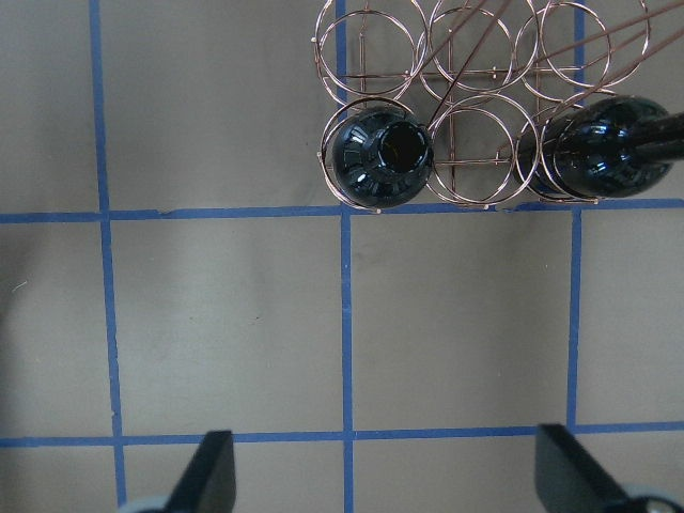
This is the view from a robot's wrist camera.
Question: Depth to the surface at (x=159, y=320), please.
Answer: 51.4cm

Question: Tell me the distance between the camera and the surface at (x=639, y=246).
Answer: 51.3cm

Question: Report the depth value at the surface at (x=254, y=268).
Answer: 51.0cm

